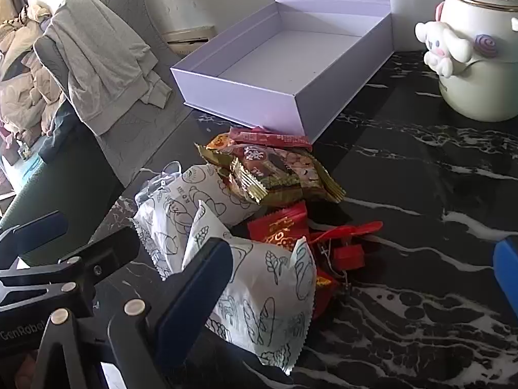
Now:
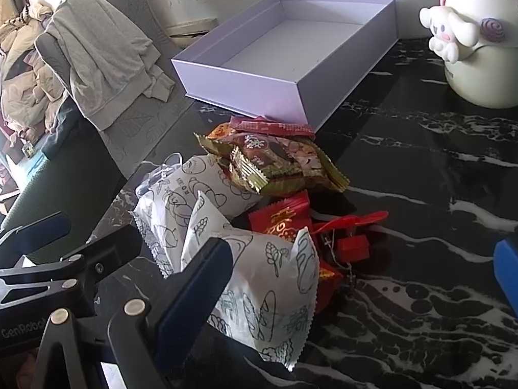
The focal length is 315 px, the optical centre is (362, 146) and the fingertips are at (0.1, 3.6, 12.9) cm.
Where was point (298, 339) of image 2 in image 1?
[296, 343]
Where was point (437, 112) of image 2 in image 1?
[431, 124]
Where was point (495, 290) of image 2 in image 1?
[489, 295]
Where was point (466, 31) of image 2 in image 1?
[460, 47]
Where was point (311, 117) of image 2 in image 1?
[308, 128]
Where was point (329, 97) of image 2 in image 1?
[326, 109]
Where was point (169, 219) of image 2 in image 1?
[169, 226]
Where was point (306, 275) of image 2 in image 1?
[304, 282]
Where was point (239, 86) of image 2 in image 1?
[237, 96]
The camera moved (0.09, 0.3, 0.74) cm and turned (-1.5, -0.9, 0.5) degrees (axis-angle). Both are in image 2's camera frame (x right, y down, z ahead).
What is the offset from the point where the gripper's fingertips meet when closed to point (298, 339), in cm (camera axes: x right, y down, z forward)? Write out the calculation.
In image 1: (296, 343)
Lens distortion: too large to triangulate
Depth by eye ≈ 14.3 cm
Right of the camera ≈ -3.4 cm
Down from the camera ≈ 10.3 cm
From the fingertips = (right, down, depth) − fingertips = (-3.4, 10.3, 14.3) − (0.1, 3.6, 12.9) = (-3.5, 6.7, 1.4) cm
Would the fingertips close on that exact spot? no
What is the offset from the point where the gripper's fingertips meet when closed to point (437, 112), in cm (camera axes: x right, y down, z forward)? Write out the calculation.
In image 1: (431, 124)
Lens distortion: small
Without the rotation = (431, 124) rotated by (1.5, 0.9, -0.5) degrees = (436, 115)
Shift in y = 115 − 112 = 3 px, too small to triangulate
Depth by eye ≈ 28.9 cm
Right of the camera = (x − centre x) × depth / focal length = (437 − 362) × 28.9 / 315 = 6.9 cm
Down from the camera = (y − centre y) × depth / focal length = (112 − 146) × 28.9 / 315 = -3.1 cm
From the fingertips = (right, down, depth) − fingertips = (6.9, -3.1, 28.9) − (0.1, 3.6, 12.9) = (6.8, -6.7, 16.0) cm
Would the fingertips close on that exact spot? no
